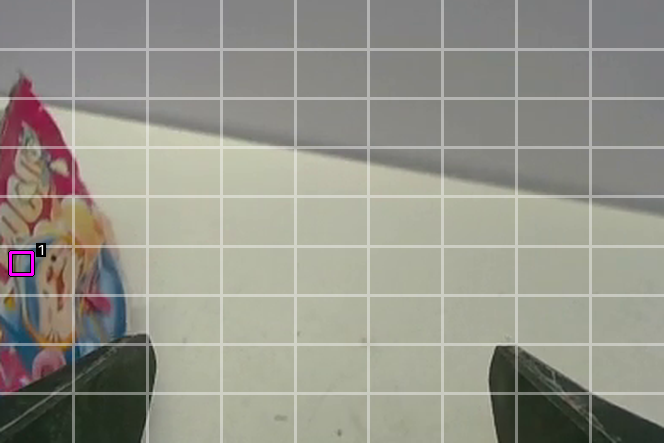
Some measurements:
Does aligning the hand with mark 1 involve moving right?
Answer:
no
